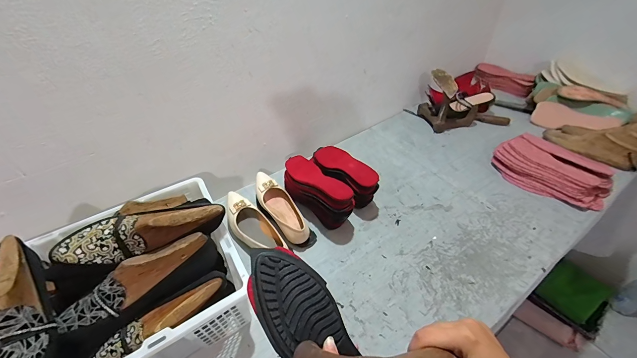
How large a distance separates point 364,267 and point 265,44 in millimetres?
594

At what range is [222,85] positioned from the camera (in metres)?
0.679

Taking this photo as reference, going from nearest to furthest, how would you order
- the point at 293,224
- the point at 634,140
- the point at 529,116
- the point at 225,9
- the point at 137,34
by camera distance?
the point at 137,34, the point at 225,9, the point at 293,224, the point at 634,140, the point at 529,116

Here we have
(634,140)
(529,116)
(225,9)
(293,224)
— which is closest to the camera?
(225,9)

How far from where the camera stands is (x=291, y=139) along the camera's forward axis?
91.9 cm

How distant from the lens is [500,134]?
41.55 inches

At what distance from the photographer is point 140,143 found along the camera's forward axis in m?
0.653

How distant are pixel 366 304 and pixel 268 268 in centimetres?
36.6

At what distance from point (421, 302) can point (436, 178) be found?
1.359 ft

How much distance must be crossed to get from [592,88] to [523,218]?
712 mm

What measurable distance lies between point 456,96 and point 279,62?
70.7cm

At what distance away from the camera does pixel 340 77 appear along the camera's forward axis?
0.912 metres

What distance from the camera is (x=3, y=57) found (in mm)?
463

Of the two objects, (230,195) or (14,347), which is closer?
(14,347)

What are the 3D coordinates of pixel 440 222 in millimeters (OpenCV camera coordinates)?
(325, 115, 749)

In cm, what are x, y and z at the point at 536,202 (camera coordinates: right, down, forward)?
(60.7, 6.6, 78.5)

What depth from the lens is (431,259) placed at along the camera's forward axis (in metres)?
0.672

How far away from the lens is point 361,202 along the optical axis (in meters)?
0.787

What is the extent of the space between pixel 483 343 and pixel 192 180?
2.132ft

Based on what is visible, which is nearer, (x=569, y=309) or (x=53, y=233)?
(x=53, y=233)

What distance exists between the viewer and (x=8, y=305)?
371mm

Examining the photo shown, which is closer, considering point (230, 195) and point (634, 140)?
point (230, 195)

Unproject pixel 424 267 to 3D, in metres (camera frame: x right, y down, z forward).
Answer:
(0.247, 0.206, 0.657)
